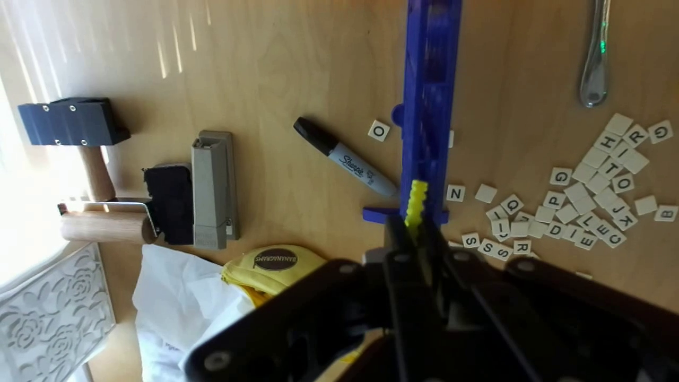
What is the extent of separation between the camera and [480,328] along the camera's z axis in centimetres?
9.8

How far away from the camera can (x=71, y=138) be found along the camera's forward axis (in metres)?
0.418

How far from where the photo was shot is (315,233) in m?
0.482

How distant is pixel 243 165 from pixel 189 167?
0.199 feet

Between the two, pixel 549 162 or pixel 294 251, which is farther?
pixel 294 251

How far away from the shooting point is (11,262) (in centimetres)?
52.5

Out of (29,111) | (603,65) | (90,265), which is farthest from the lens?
(90,265)

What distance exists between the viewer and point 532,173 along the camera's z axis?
1.382 ft

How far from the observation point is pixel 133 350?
0.606 m

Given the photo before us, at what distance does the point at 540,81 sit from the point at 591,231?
0.183 metres

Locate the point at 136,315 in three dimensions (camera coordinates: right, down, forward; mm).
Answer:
(-299, 178, 567)

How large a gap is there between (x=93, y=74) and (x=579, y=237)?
1.893ft

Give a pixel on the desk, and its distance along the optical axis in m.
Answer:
(520, 95), 0.392 m

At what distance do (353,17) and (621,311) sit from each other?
35.4cm

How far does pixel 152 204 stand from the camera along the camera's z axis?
18.20 inches

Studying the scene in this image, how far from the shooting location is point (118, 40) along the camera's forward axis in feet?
1.364

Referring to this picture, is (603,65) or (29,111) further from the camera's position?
(29,111)

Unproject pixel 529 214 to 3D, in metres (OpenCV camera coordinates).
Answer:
(0.211, 0.023, 0.440)
